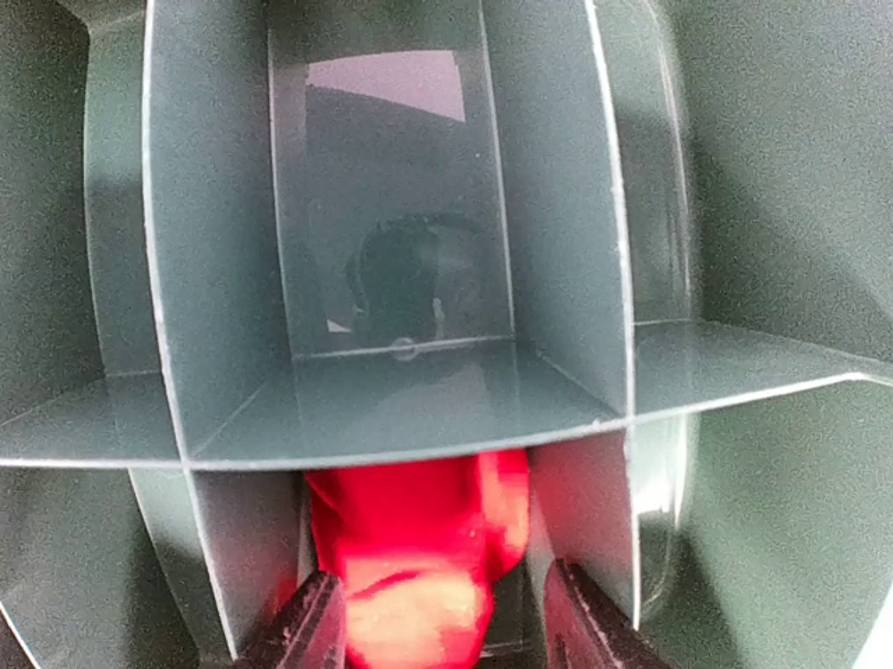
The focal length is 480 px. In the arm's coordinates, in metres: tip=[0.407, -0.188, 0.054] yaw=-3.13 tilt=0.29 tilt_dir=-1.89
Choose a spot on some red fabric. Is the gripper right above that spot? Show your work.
Red fabric: pixel (420, 537)
Where the gripper would land: (441, 567)
Offset right in the picture: about -0.004 m
Offset up in the picture: about 0.008 m
Picture right, in the arm's axes = (cos(yaw), sin(yaw)) = (cos(-3.13), sin(-3.13)) = (-1.000, -0.012)
Picture up, in the arm's axes = (-sin(yaw), cos(yaw)) = (0.012, -1.000)
Move = offset right * picture right + offset up * picture up = -0.004 * (-1.000, -0.012) + 0.008 * (0.012, -1.000) = (0.004, -0.008) m
Target = tip + move = (0.407, -0.188) + (0.004, -0.008) = (0.411, -0.196) m
Length of the move = sqrt(0.004^2 + (-0.008)^2) = 0.009 m
Lined up (within 0.02 m)? 0.009 < 0.02, so yes
